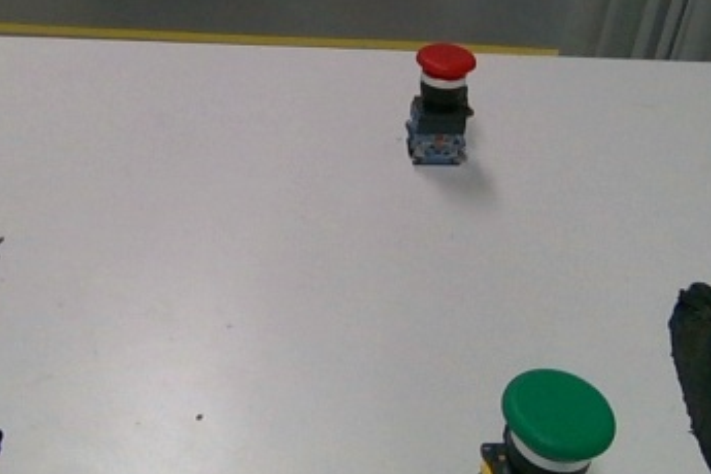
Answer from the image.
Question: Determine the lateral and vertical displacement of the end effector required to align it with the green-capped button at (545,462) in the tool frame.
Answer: Right: 9.1 cm; down: 16.5 cm.

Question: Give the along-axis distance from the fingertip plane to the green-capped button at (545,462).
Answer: 10.2 cm.

